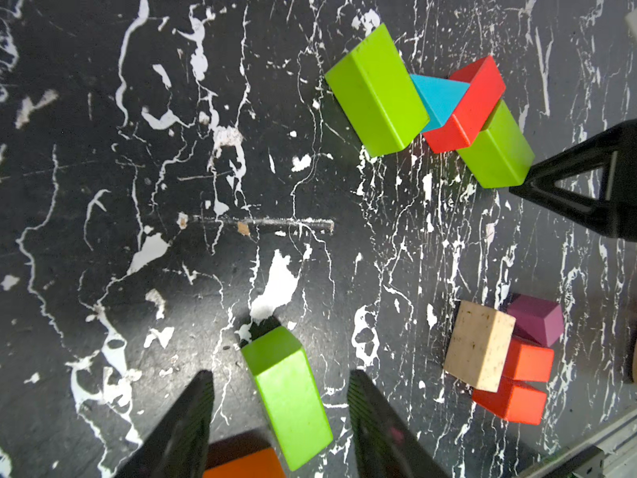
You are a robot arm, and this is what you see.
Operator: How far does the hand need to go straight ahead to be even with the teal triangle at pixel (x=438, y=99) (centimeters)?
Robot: Roughly 12.1 cm.
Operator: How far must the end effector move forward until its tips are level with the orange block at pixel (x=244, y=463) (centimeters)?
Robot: Roughly 2.1 cm.
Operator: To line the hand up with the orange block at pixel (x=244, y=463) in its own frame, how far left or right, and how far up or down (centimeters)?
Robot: Left 2.2 cm; down 9.4 cm.
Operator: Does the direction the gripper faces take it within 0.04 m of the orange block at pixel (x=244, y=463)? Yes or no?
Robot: No.
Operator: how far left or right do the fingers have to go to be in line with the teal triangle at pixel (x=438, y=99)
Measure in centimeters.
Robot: Right 9.7 cm.
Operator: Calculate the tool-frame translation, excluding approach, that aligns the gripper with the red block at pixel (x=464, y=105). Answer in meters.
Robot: Right 0.120 m; up 0.080 m.
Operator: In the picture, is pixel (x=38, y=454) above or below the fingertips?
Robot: Below.
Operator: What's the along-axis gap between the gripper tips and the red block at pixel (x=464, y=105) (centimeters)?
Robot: Roughly 13.0 cm.
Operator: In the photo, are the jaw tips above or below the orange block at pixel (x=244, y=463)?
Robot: Above.
